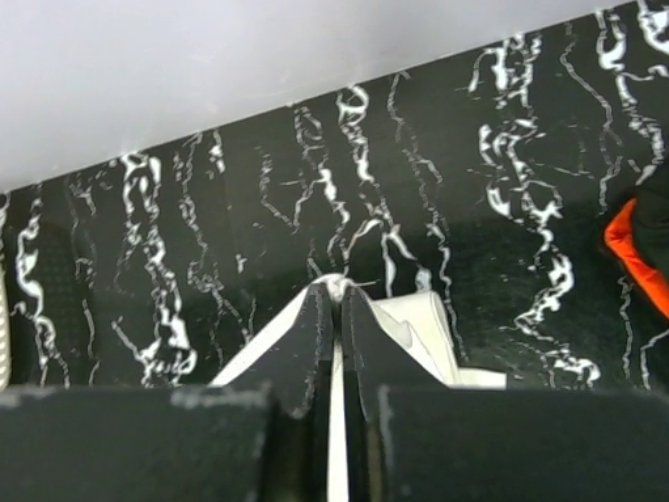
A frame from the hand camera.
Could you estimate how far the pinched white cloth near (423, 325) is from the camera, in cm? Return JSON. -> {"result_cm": 39.6}
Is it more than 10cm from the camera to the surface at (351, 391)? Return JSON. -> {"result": false}
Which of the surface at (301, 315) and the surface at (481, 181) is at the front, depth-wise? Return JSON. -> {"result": "surface at (301, 315)"}
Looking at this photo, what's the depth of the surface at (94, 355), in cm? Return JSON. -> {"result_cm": 47.4}
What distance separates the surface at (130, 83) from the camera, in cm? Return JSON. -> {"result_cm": 38.3}
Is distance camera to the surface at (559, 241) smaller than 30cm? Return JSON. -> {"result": false}
